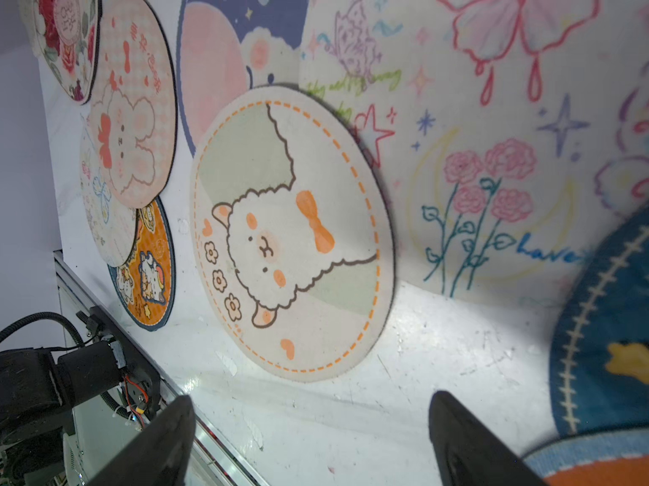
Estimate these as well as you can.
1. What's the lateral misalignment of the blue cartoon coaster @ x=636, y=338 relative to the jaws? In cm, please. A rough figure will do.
Right by 11 cm
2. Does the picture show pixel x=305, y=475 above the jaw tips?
No
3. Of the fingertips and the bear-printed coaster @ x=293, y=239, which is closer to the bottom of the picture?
The fingertips
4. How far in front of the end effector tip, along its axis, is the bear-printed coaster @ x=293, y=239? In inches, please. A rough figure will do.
4 in
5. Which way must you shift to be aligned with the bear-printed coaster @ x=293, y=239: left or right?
Left
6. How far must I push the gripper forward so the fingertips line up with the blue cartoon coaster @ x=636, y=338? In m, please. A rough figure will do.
0.01 m
